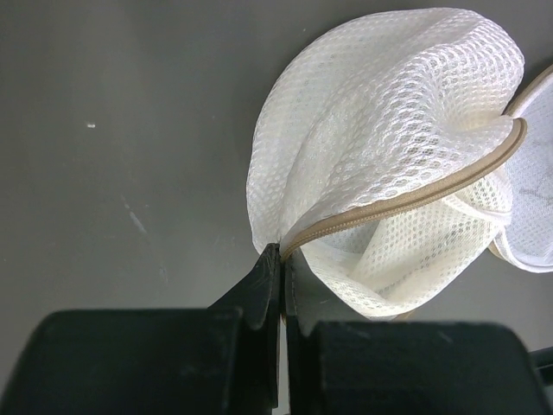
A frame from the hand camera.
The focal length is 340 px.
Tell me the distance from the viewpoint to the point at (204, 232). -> 213 mm
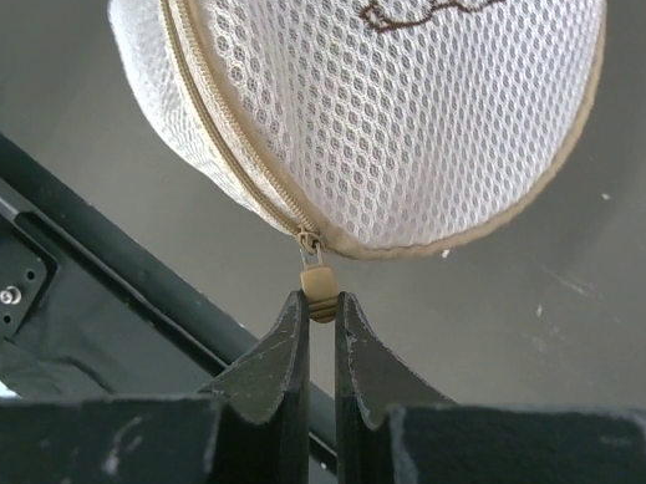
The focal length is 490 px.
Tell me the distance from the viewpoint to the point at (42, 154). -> 344 mm
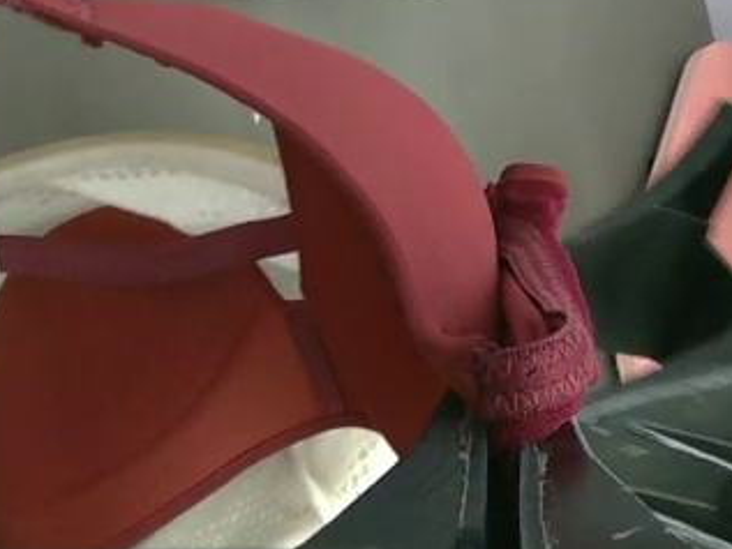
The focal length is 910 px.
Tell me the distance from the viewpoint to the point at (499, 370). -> 111 mm
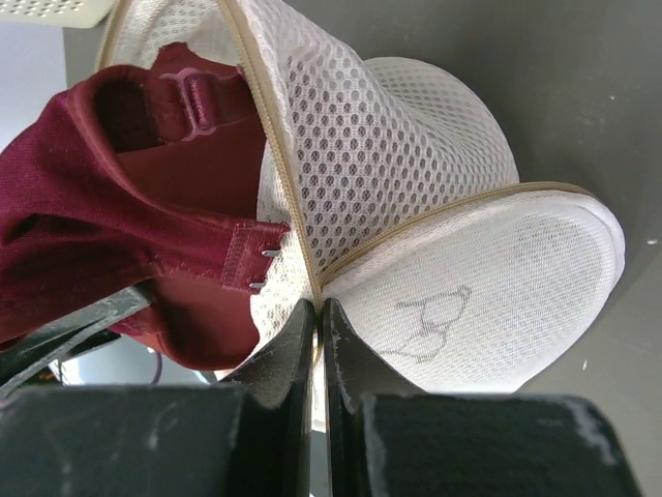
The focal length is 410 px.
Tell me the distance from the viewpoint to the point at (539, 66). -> 188 mm
